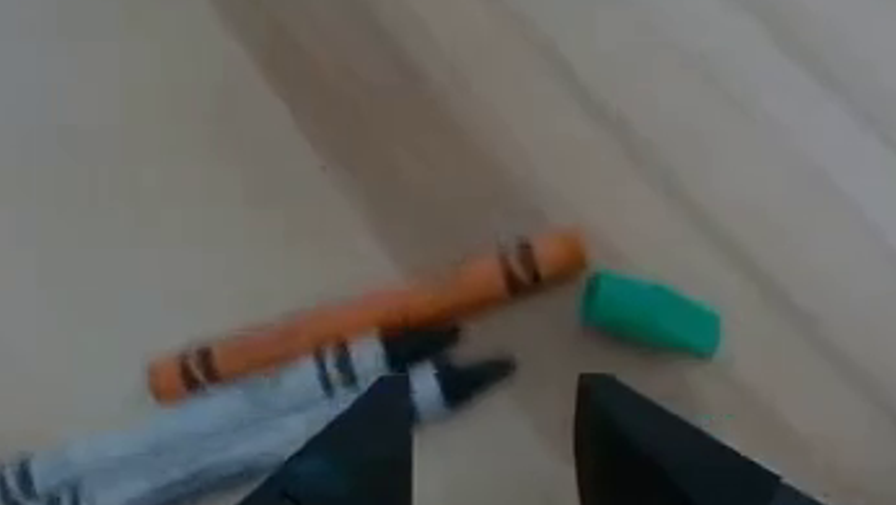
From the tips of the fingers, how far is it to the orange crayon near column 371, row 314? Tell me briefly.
The orange crayon near column 371, row 314 lies roughly 2.0 inches from the fingertips.
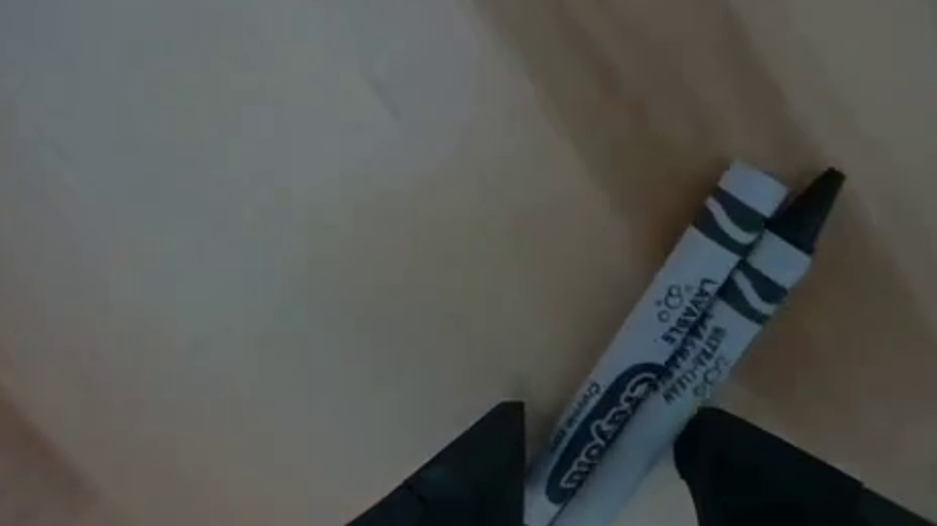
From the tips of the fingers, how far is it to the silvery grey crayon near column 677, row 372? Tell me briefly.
The silvery grey crayon near column 677, row 372 lies roughly 0.7 inches from the fingertips.
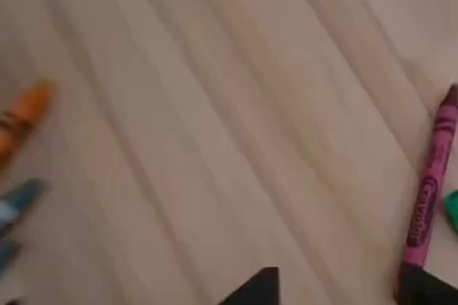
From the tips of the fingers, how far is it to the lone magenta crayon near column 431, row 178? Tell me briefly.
The lone magenta crayon near column 431, row 178 lies roughly 3.3 inches from the fingertips.
